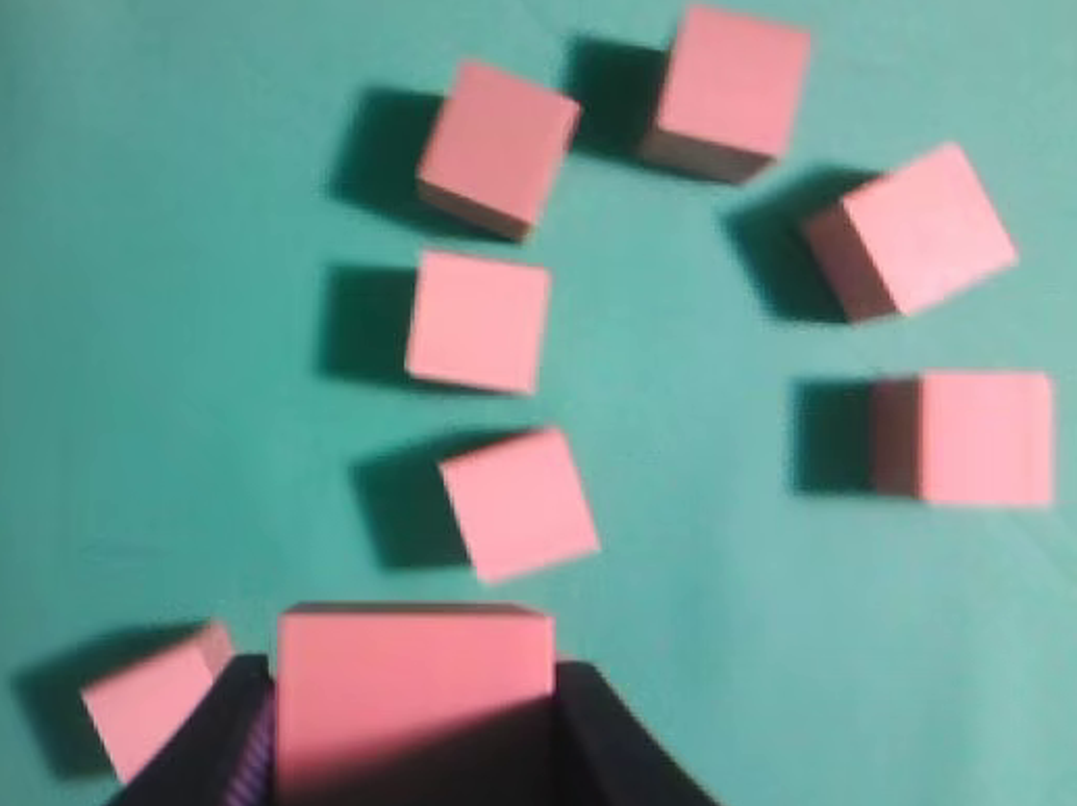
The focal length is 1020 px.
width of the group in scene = 3 centimeters.
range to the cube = 11 centimeters.
